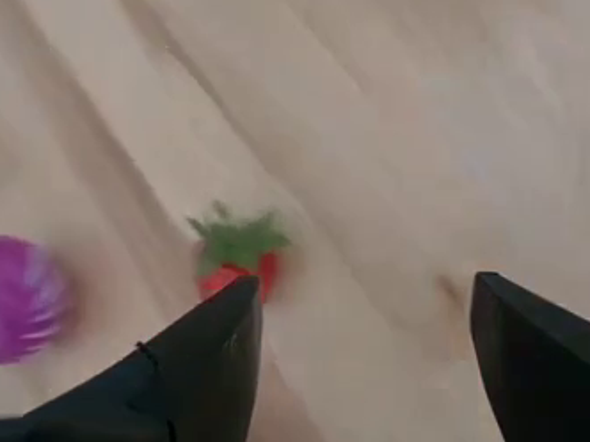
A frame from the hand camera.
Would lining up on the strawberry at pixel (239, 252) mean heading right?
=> No.
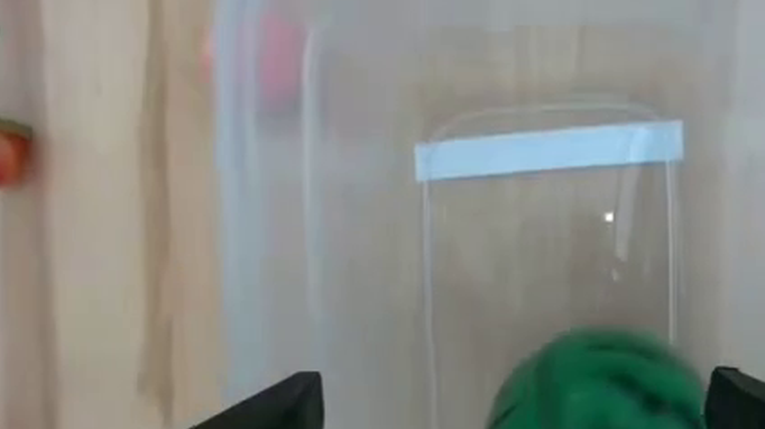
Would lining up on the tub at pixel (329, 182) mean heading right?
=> No.
